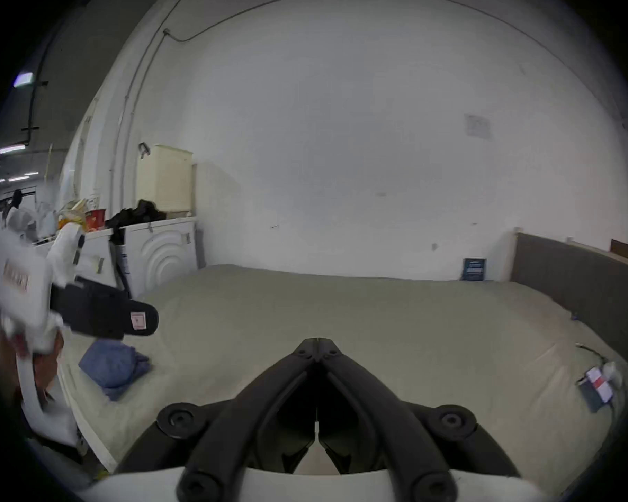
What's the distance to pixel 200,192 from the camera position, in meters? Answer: 1.324m
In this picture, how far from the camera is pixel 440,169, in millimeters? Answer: 909mm
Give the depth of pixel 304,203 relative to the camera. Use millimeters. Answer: 1144mm
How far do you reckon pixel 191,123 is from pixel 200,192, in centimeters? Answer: 66.3cm
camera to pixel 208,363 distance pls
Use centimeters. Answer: 38.7cm
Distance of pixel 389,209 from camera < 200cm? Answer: Yes
